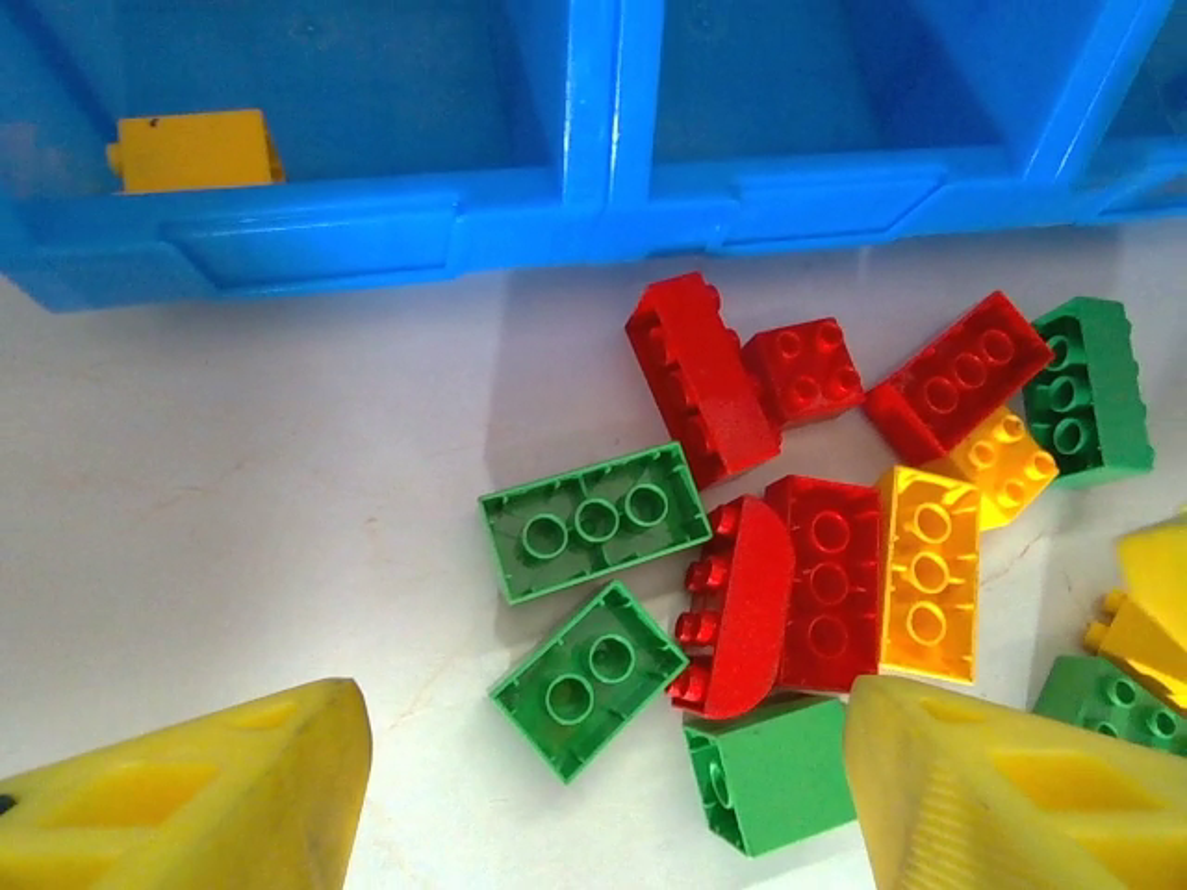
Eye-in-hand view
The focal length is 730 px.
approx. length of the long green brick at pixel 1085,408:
6.6 cm
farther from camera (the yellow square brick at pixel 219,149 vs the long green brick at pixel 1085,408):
The long green brick
